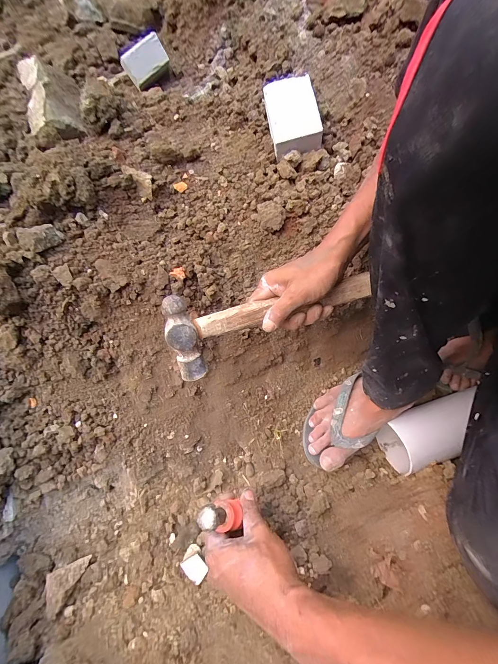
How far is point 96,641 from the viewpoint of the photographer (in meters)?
0.371

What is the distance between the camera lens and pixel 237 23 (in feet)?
1.652

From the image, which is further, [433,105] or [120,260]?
[120,260]

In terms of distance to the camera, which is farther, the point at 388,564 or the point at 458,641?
the point at 388,564

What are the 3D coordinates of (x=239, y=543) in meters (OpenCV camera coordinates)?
(-0.010, 0.218, 0.304)

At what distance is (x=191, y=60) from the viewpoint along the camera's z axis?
1.815ft

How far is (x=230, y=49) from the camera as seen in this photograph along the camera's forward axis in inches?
20.75

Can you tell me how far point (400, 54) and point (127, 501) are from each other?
786mm

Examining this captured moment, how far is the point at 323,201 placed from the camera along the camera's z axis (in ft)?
1.494

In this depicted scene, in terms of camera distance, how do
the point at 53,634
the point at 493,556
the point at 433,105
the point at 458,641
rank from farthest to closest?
1. the point at 53,634
2. the point at 493,556
3. the point at 458,641
4. the point at 433,105

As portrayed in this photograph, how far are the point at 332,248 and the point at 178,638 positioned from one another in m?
0.499

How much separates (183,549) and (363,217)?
50.8 cm

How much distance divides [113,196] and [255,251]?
21.8 cm

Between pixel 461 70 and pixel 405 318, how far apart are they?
7.23 inches

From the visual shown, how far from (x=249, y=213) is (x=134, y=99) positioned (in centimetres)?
29.7

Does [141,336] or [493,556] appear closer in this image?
[493,556]

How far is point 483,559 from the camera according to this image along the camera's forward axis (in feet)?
0.764

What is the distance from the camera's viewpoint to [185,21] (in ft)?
1.820

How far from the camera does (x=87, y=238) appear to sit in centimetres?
40.3

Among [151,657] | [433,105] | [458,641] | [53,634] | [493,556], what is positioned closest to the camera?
[433,105]

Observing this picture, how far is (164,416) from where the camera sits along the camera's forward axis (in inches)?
18.03

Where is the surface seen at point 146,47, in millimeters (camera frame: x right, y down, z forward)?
(-169, -470, 486)

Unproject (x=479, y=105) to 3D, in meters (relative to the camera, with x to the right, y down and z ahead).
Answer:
(0.114, -0.111, 0.145)
